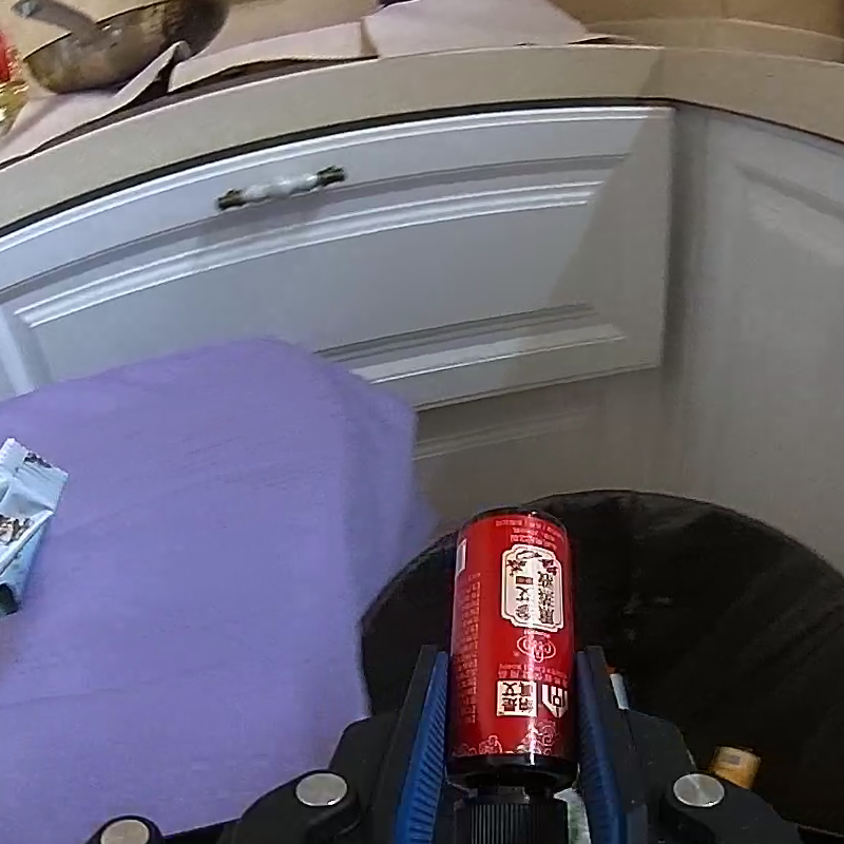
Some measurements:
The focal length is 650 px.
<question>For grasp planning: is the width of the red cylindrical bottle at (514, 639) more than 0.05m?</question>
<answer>no</answer>
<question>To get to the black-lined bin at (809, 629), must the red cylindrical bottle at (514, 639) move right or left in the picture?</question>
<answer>right</answer>
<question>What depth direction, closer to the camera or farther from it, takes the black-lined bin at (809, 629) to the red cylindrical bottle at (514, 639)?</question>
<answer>closer</answer>
